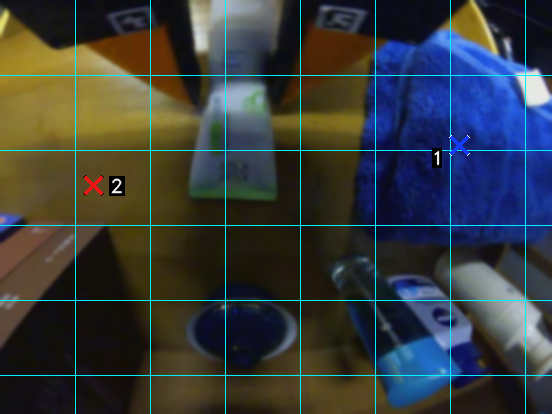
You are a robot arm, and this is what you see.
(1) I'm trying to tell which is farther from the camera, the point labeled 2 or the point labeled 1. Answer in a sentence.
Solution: From the camera's viewpoint, the farther of the point labeled 2 and the point labeled 1 is the point labeled 2.
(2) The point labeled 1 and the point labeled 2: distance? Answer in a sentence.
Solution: From the point labeled 1 to the point labeled 2 it is 229 millimetres.
